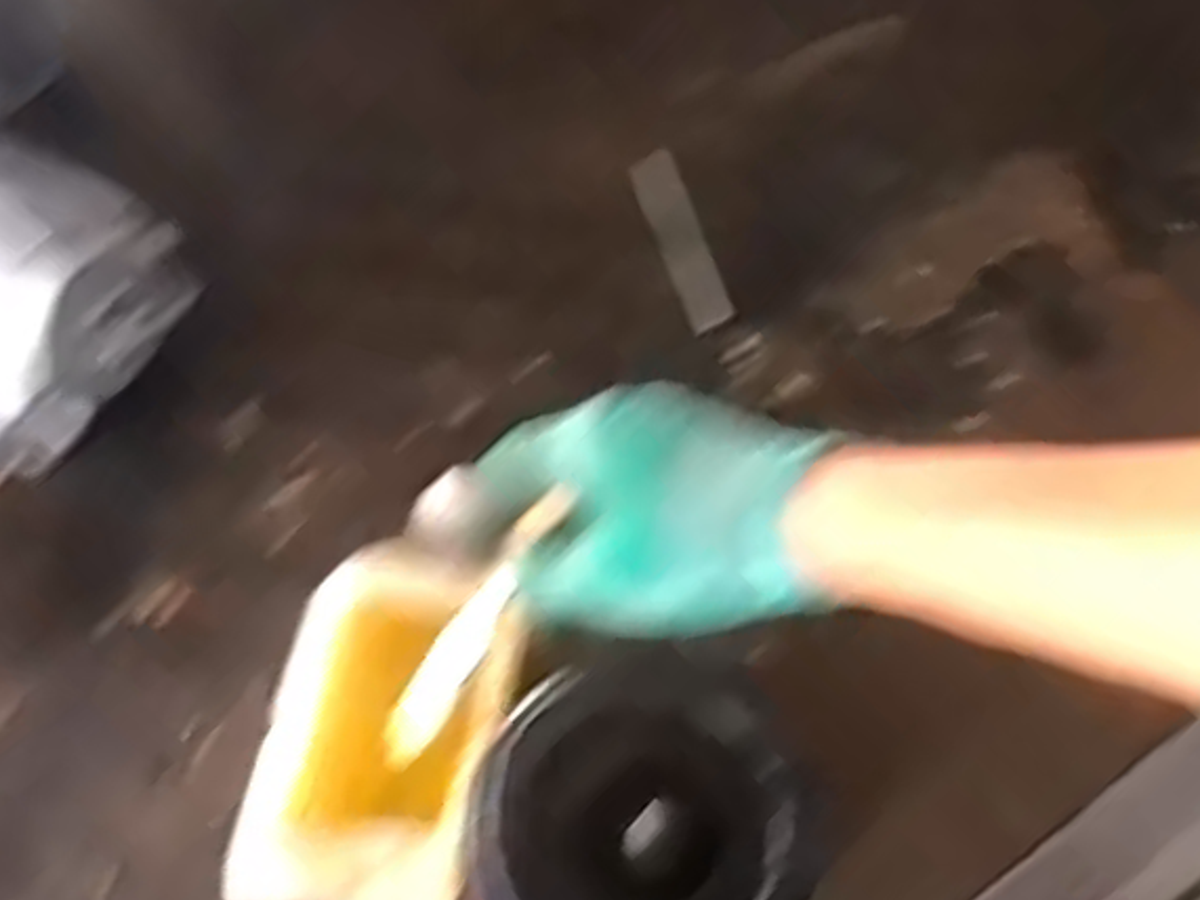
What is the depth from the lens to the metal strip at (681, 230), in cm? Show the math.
Edges: (646, 155), (716, 327)
Real span across the view: about 10.8 cm
Span in the image = sqrt((716 - 646)^2 + (327 - 155)^2) = 186 px
Focal length: about 1270 px
Distance from the camera = focal length * real span / span in the image = 1270 * 10.8 / 186 = 73.7 cm
